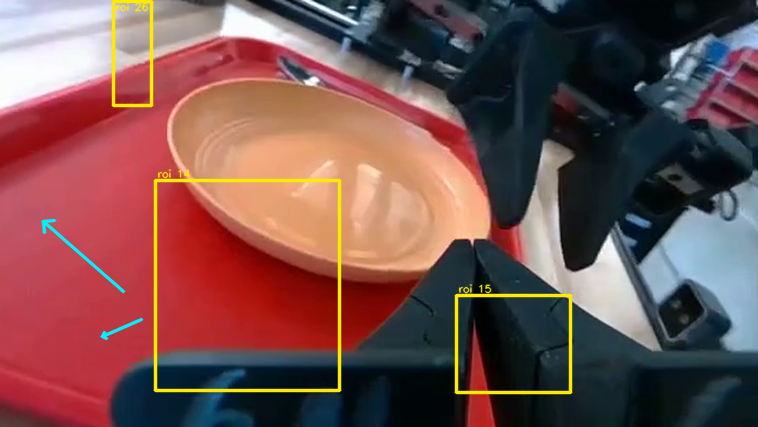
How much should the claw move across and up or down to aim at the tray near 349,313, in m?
Left 0.061 m and down 0.106 m
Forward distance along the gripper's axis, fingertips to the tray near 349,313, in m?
~0.125 m
